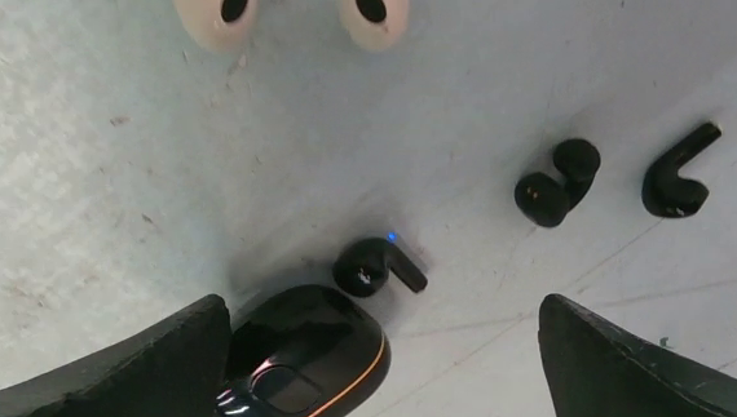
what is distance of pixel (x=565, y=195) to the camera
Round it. 15 cm.
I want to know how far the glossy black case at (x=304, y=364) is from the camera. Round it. 15 cm.
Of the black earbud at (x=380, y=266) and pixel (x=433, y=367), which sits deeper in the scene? Pixel (x=433, y=367).
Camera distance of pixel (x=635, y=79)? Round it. 15 cm.
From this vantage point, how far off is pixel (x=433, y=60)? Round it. 14 cm.
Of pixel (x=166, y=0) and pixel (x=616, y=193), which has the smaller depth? Pixel (x=166, y=0).
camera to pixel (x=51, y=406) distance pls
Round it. 8 cm.
